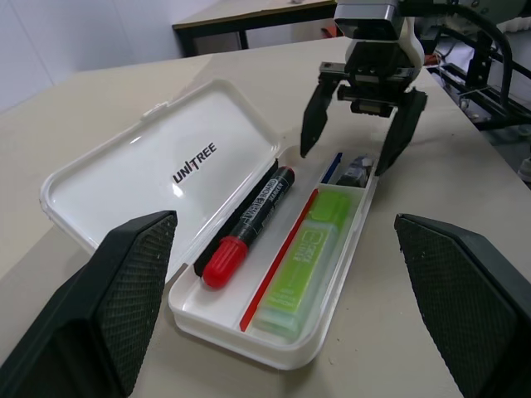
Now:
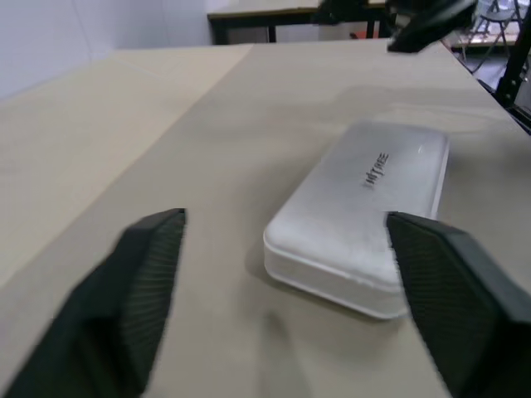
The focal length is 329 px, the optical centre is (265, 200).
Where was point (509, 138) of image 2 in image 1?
[458, 133]
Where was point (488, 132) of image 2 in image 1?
[438, 127]
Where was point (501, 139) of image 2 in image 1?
[450, 134]
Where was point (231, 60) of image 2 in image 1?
[191, 73]
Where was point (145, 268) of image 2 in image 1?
on the gripper
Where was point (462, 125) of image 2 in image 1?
hidden
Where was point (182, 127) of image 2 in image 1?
hidden
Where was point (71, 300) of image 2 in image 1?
on the gripper
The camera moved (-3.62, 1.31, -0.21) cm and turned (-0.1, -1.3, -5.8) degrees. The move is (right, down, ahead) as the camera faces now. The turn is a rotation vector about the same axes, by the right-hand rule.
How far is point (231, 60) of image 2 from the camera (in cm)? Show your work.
Match in image 1: (191, 73)
Lens distortion: small
Corrected for the turn = (191, 73) rotated by (0.1, 1.3, 5.8) degrees = (212, 66)
Disparity in x = 212 - 231 = -19 px
Pixels from centre = 212 - 265 = -53 px
Depth = (focal length × move right - pixels from centre × move ahead) / disparity = (329 × (-3.62) - (-53) × (-0.21)) / (-19) = (-1190.98 - 11.13) / (-19) = -1202.11 / (-19) = 63.3 cm
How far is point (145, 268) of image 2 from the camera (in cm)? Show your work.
Match in image 1: it moves with the camera, so can't triangulate
Depth by eye ≈ 6.8 cm
